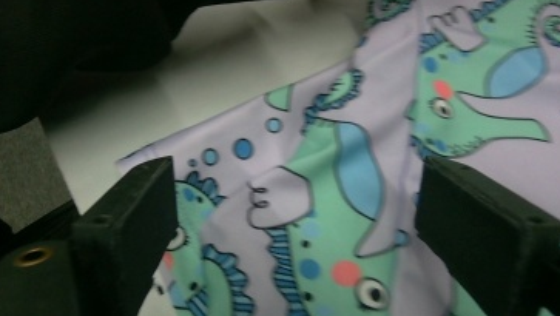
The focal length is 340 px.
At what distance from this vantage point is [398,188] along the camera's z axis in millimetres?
121

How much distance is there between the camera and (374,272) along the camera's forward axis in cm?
10.9

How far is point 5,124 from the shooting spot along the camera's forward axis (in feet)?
0.39

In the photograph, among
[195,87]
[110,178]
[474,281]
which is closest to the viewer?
[474,281]

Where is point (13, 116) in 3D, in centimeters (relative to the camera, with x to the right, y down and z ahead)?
(-9.9, -1.5, 11.9)

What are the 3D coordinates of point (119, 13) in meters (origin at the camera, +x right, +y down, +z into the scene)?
(-0.057, -0.051, 0.115)

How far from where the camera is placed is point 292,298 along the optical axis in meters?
0.11

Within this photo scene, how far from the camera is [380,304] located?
104 mm

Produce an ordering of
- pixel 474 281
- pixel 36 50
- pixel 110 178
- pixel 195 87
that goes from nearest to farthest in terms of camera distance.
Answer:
pixel 474 281
pixel 36 50
pixel 110 178
pixel 195 87

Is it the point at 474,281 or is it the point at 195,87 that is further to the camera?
the point at 195,87

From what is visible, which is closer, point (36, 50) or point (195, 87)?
point (36, 50)

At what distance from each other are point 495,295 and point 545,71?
0.12 m

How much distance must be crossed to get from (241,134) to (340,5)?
0.322ft

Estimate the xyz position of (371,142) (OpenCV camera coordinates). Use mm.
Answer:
(33, -6, 124)

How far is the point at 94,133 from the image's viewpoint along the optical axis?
0.466 feet

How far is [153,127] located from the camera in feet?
0.47

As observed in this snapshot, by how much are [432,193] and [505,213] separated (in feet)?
0.07

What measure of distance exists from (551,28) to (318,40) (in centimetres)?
10.0

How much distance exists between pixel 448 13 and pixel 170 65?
0.417 ft

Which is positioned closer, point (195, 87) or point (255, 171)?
point (255, 171)

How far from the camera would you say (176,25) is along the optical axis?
13.6 centimetres

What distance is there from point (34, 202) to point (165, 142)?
2.838 ft

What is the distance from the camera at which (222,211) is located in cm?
11.8
